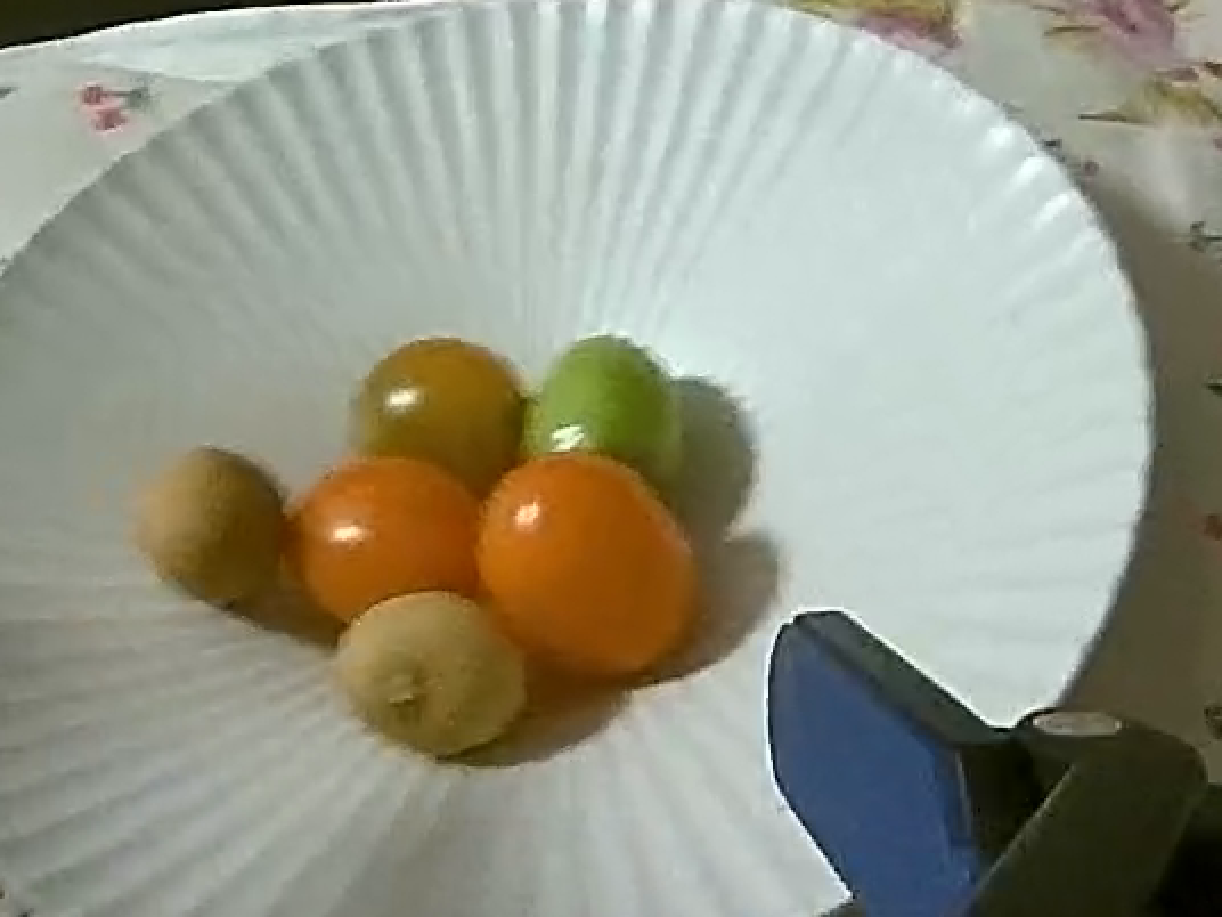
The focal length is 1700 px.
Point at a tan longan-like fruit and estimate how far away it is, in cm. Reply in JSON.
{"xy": [208, 521], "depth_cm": 27.7}
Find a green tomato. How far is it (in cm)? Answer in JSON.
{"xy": [603, 400], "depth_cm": 28.3}
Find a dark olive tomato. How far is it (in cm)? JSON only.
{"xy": [438, 400], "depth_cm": 29.1}
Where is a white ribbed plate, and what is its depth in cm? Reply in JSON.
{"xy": [890, 272], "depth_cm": 28.8}
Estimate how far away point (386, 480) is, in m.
0.28
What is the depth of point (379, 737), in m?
0.27
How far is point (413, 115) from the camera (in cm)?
34.4
